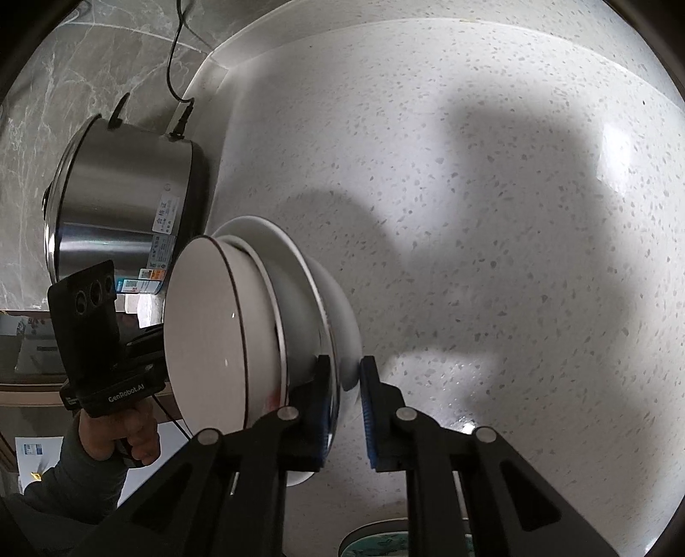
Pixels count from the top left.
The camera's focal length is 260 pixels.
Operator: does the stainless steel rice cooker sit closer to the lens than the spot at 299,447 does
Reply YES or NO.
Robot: NO
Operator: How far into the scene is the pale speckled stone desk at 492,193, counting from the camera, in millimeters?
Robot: around 109 mm
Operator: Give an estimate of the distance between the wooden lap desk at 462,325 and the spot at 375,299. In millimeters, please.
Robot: I can't find the wooden lap desk in this picture.
